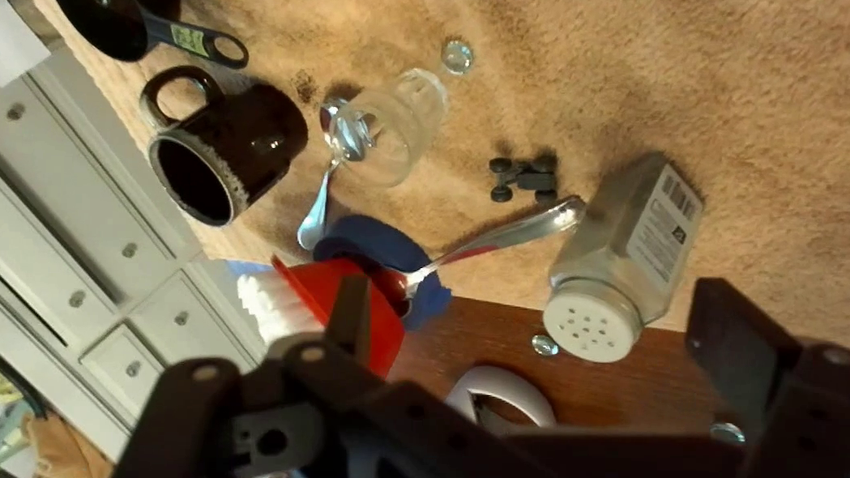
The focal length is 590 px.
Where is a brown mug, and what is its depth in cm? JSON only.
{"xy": [241, 145], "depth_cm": 38.7}
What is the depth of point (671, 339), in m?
0.383
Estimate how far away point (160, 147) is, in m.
0.401
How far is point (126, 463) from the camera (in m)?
0.086
